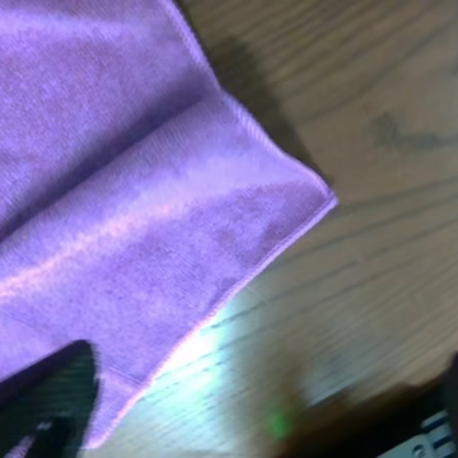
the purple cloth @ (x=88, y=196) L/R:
left
